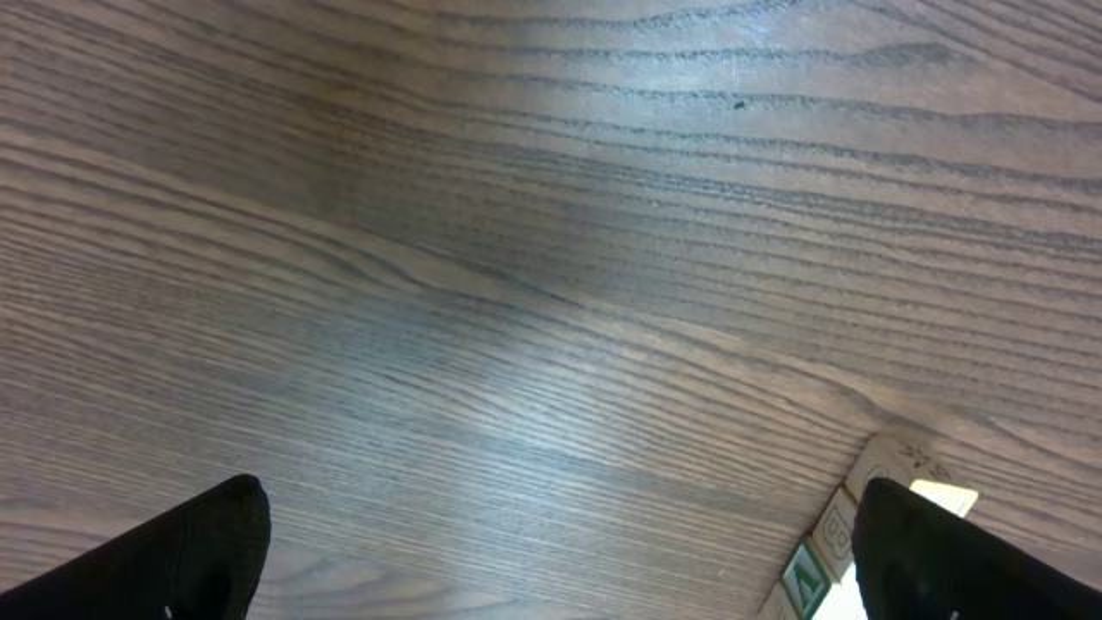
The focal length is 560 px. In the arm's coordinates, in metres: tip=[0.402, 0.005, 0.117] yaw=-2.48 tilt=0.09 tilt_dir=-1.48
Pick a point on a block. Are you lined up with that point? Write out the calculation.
Block: pixel (892, 458)
Spot straight below the gripper: (536, 279)
Offset right in the image ~ 0.149 m
Offset up in the image ~ -0.074 m
Image right, in the arm's axes = (cos(yaw), sin(yaw)) = (cos(-2.48), sin(-2.48)) = (-0.789, -0.614)
Image up, in the arm's axes = (-sin(yaw), cos(yaw)) = (0.614, -0.789)
Move = offset right * image right + offset up * image up = 0.149 * (-0.789, -0.614) + (-0.074) * (0.614, -0.789) = (-0.163, -0.033) m
Goal = tip + move = (0.402, 0.005) + (-0.163, -0.033) = (0.239, -0.028) m
Length of the move = sqrt((-0.163)**2 + (-0.033)**2) = 0.166 m
Lined up (within 0.02 m)? 0.166 >= 0.02, so no
